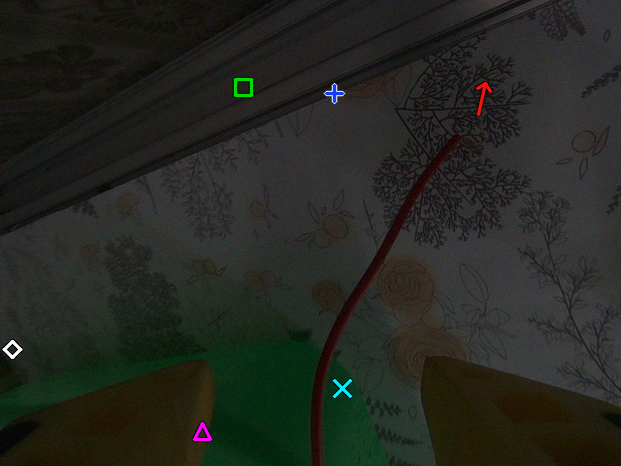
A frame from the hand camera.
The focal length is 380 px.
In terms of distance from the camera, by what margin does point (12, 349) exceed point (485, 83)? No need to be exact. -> 21 cm.
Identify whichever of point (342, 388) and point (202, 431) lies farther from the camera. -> Point (342, 388).
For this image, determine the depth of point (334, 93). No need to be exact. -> 16 cm.
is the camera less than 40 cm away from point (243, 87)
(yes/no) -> Yes.
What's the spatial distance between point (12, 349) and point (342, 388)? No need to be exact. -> 34 cm.
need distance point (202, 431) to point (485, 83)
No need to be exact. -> 14 cm.
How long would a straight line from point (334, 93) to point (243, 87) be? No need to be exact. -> 5 cm.
